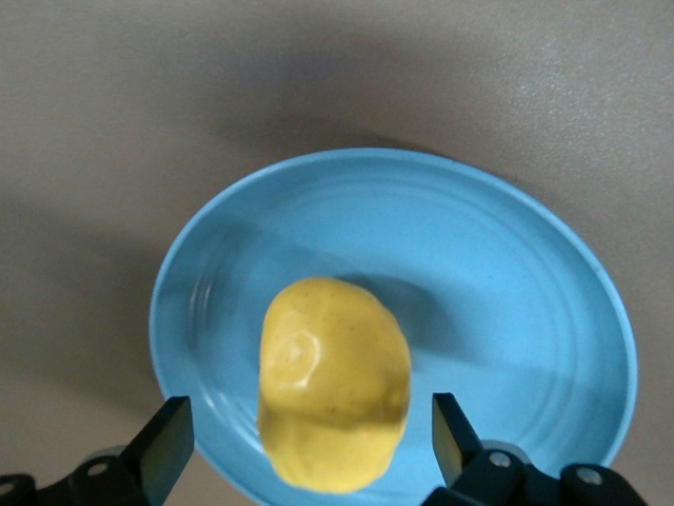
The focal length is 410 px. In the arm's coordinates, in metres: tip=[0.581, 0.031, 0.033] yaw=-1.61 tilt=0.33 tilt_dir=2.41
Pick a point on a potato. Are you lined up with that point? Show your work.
Potato: at (335, 382)
Where the gripper would land: (312, 403)
Offset right in the image ≈ 0.015 m
Offset up in the image ≈ 0.029 m
Image right, in the arm's axes = (cos(yaw), sin(yaw)) = (cos(-1.61), sin(-1.61)) = (-0.039, -0.999)
Image up, in the arm's axes = (-sin(yaw), cos(yaw)) = (0.999, -0.039)
Move = offset right * image right + offset up * image up = 0.015 * (-0.039, -0.999) + 0.029 * (0.999, -0.039) = (0.028, -0.016) m
Goal = tip + move = (0.581, 0.031) + (0.028, -0.016) = (0.609, 0.015) m
Length of the move = sqrt(0.028^2 + (-0.016)^2) = 0.032 m
Lined up (within 0.02 m)? 0.032 >= 0.02, so no
